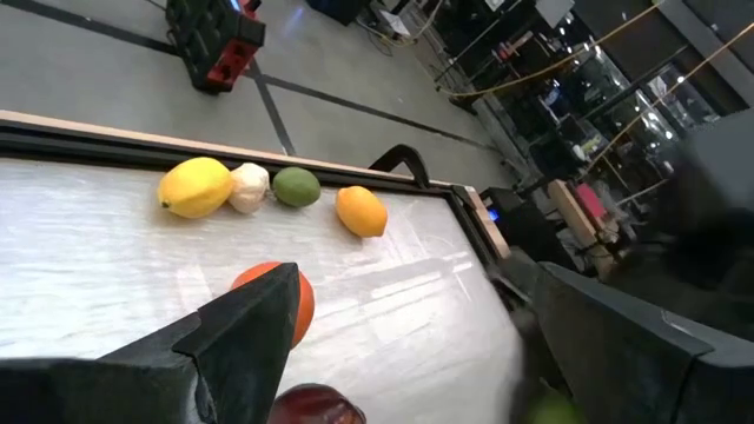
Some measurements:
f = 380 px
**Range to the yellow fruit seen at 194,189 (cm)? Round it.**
32

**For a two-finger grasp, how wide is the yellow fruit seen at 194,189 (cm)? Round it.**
6

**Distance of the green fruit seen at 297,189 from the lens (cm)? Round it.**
42

